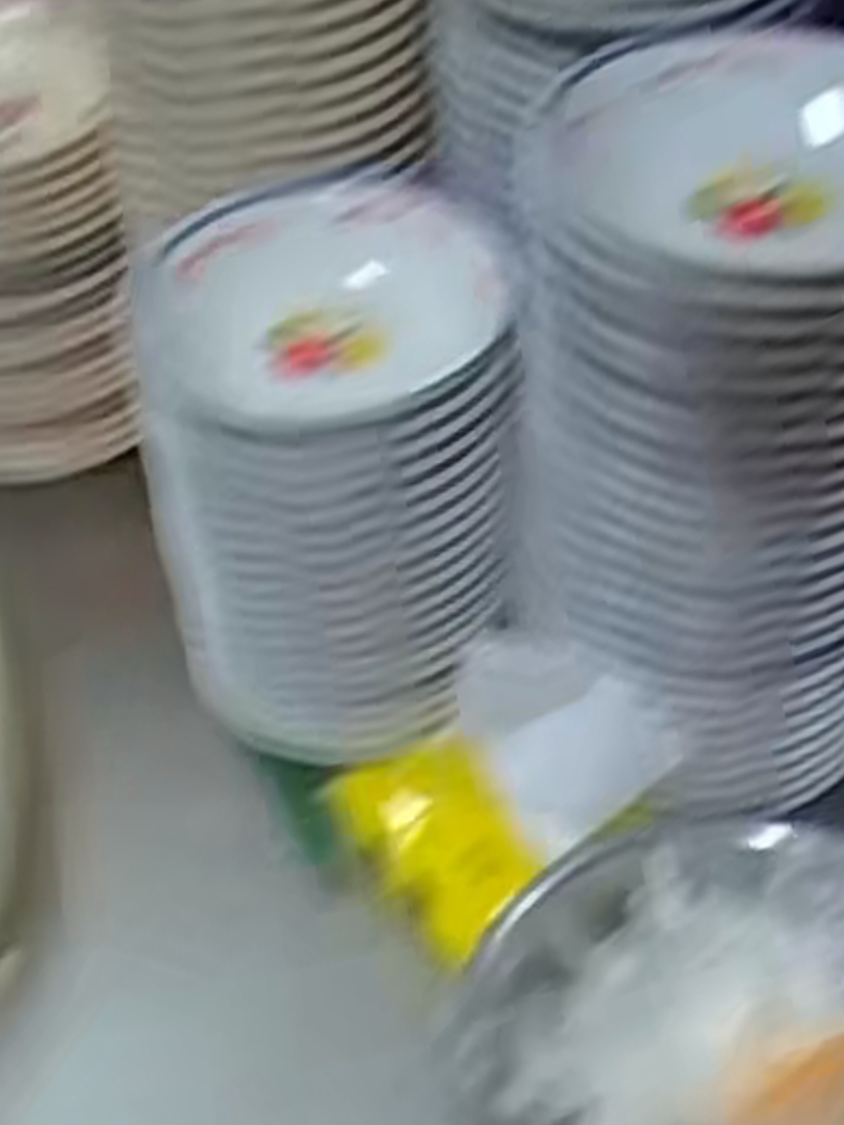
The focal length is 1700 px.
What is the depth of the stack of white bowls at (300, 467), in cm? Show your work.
Edges: (307, 182), (367, 759)
True size ≈ 24.3 cm
Apparent size = √((367 - 307)² + (759 - 182)²) = 580 px
Depth = focal length × true size / apparent size = 1700 × 24.3 / 580 = 71.2 cm
